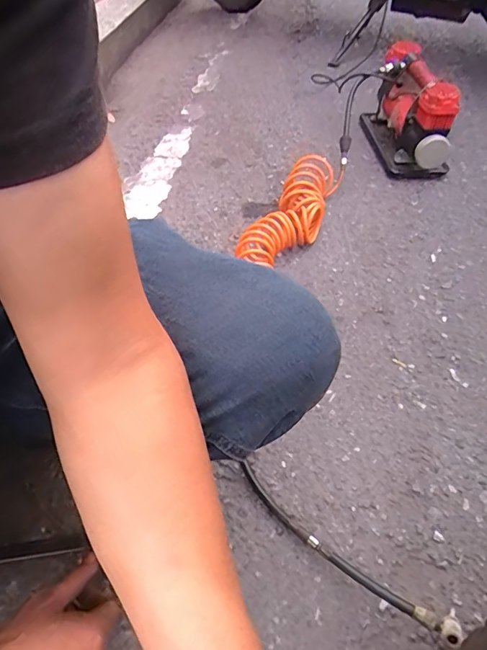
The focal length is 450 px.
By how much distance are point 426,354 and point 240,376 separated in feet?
1.551

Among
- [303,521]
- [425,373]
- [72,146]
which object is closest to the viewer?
[72,146]

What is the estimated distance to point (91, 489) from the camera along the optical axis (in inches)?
9.90

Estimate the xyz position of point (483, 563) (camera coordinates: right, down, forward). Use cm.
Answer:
(26.4, 26.3, 49.8)

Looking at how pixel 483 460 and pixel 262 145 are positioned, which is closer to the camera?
pixel 483 460

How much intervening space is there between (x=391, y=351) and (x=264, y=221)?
311 mm

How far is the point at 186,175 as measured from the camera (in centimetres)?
101.2

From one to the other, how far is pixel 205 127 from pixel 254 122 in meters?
0.131

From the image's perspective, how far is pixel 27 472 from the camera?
56.6 cm

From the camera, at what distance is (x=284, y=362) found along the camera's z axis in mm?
298

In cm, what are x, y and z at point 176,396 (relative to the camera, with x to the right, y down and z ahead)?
(-3.9, 4.2, 26.3)

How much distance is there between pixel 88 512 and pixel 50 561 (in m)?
0.319

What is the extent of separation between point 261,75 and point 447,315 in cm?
101.3

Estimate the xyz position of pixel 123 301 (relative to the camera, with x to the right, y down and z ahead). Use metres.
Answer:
(-0.065, -0.013, 0.245)

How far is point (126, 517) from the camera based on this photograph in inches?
9.61

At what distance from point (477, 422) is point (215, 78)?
1.230 metres

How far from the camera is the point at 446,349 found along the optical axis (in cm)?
68.5

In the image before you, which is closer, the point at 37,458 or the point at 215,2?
the point at 37,458

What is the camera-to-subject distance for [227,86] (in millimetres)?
1336

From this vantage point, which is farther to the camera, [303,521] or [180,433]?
[303,521]

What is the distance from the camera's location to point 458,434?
59.3cm

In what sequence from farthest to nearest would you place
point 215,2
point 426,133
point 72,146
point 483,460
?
1. point 215,2
2. point 426,133
3. point 483,460
4. point 72,146

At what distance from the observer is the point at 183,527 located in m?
0.245
